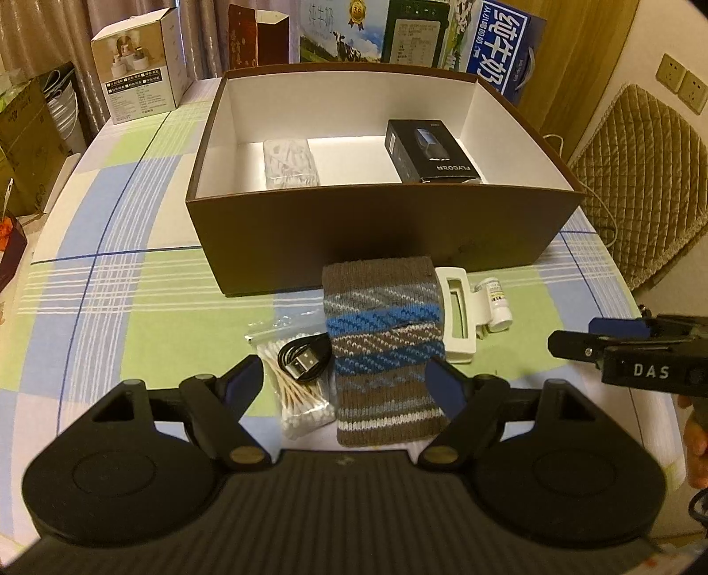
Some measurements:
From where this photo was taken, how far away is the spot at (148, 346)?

Depth: 0.253 meters.

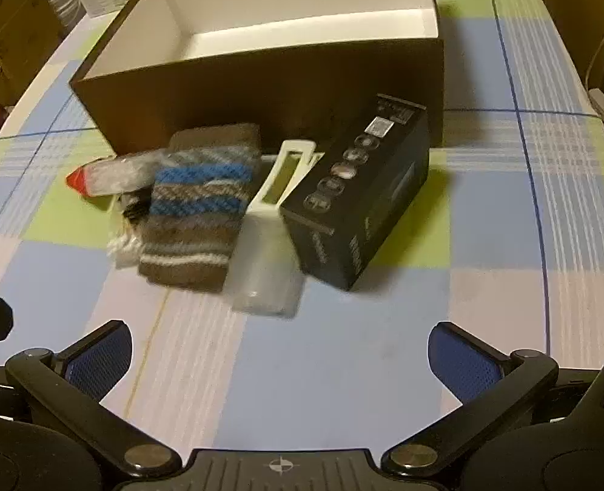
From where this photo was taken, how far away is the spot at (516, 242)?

Depth: 0.324 meters.

